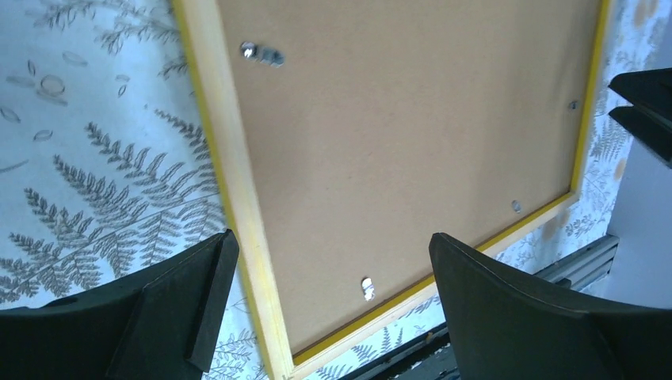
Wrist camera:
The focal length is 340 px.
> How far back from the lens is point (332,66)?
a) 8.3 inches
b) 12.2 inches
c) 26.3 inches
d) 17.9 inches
a
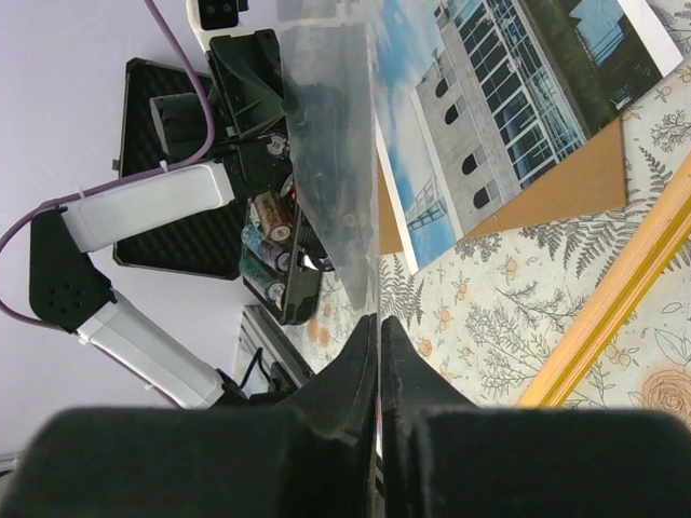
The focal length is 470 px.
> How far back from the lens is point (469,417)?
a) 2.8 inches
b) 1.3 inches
b
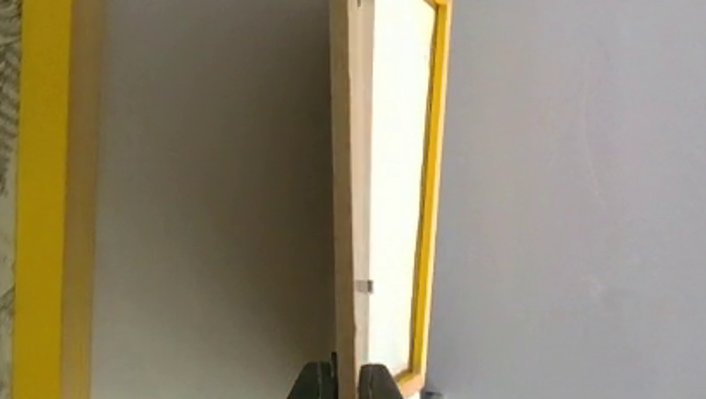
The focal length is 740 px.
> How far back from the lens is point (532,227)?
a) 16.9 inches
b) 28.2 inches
b
